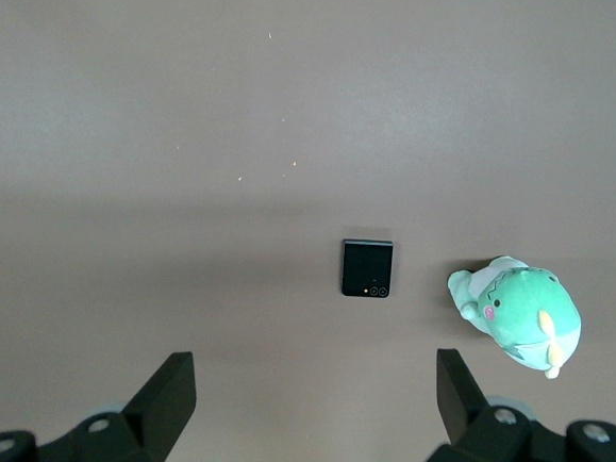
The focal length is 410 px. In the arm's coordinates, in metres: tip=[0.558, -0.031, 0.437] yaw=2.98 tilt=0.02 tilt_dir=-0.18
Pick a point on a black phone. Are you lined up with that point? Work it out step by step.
Black phone: pixel (367, 259)
Going straight down, the gripper lands at: (337, 214)
Gap right in the picture ≈ 0.044 m
Gap up in the picture ≈ -0.065 m
Picture right, in the arm's axes = (cos(yaw), sin(yaw)) = (cos(2.98), sin(2.98)) = (-0.987, 0.161)
Picture up, in the arm's axes = (-sin(yaw), cos(yaw)) = (-0.161, -0.987)
Move = gap right × picture right + gap up × picture up = 0.044 × (-0.987, 0.161) + (-0.065) × (-0.161, -0.987) = (-0.033, 0.071) m
Goal = tip + move = (0.558, -0.031) + (-0.033, 0.071) = (0.525, 0.040) m
Distance to move = √((-0.033)² + 0.071²) = 0.078 m
Lined up (within 0.02 m)? 0.078 ≥ 0.02, so no
